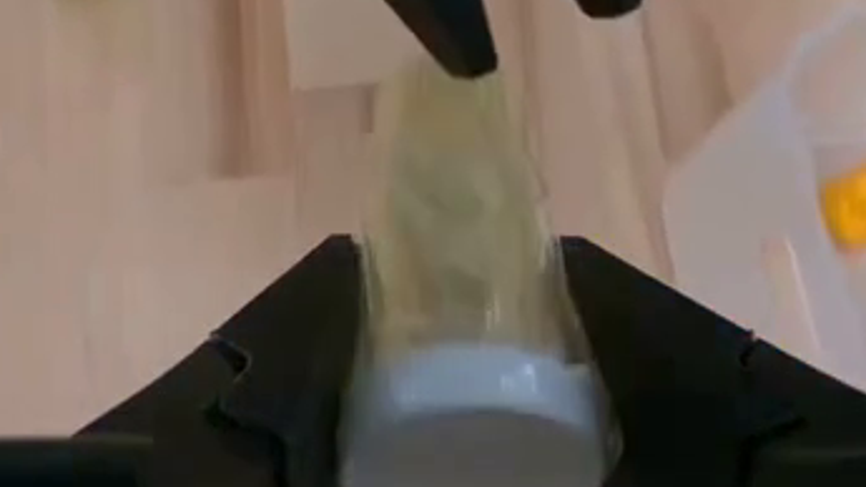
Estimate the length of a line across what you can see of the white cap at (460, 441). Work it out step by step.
Actual size ≈ 2.3 cm
Endpoints: (345, 441), (606, 441)
Size in the image = 606 - 345 = 261 px
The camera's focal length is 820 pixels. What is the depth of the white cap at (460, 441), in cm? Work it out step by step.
Depth = focal length * actual size / size in the image = 820 * 2.3 / 261 = 7.2 cm
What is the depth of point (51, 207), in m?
0.226
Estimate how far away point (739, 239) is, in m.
0.199
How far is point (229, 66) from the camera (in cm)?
24.3
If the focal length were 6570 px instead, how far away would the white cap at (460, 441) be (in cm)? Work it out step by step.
Depth = focal length * actual size / size in the image = 6570 * 2.3 / 261 = 57.9 cm
